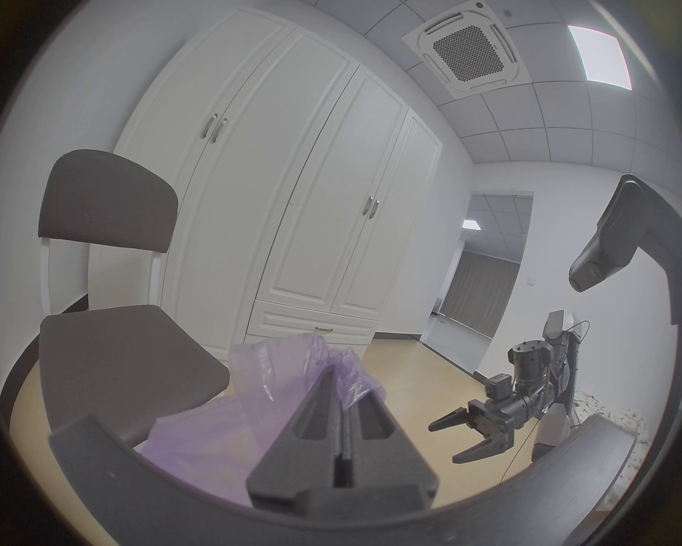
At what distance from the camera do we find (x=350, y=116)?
72.9 centimetres

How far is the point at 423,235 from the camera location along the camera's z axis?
200.9 centimetres

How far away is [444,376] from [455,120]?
3.084m

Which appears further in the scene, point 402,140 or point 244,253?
point 402,140

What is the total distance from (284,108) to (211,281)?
78.9cm

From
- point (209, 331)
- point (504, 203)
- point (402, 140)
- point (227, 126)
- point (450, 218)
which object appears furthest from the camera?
point (504, 203)

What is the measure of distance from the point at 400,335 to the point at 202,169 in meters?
2.530

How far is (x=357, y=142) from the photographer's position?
78.9 centimetres

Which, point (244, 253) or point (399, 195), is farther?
point (399, 195)

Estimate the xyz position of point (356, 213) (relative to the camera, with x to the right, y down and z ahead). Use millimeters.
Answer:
(82, -304, 902)

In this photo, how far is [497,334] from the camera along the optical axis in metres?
1.695

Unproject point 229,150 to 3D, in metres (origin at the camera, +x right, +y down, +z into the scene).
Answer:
(-0.426, -0.475, 0.557)

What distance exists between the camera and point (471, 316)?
15.603 feet

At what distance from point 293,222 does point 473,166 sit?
10.274 feet

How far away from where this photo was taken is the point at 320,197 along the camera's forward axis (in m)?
0.790

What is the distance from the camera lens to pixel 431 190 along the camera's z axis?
1.870 meters

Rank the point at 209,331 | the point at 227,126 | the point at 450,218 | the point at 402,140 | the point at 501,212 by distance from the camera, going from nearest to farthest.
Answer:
1. the point at 227,126
2. the point at 209,331
3. the point at 402,140
4. the point at 450,218
5. the point at 501,212

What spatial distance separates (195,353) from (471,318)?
20.634 ft

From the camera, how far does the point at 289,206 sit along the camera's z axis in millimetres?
737

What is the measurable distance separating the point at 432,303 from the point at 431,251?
0.808 m

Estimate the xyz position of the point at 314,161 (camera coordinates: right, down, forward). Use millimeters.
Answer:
(-113, -494, 728)

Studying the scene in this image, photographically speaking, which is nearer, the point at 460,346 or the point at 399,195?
the point at 399,195

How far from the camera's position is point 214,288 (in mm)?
672
